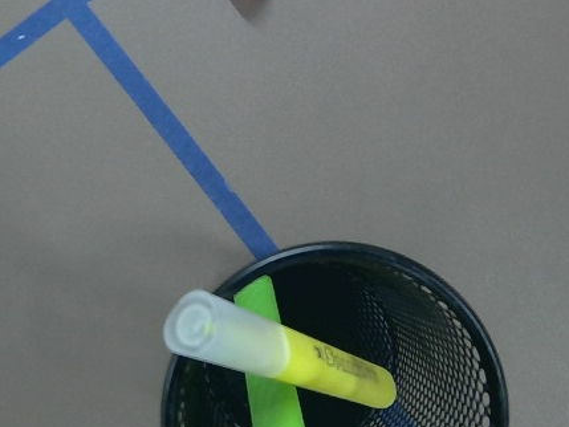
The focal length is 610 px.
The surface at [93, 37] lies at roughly 0.25 m from the camera.
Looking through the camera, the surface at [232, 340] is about 0.15 m away.
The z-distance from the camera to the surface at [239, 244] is 0.25 m.
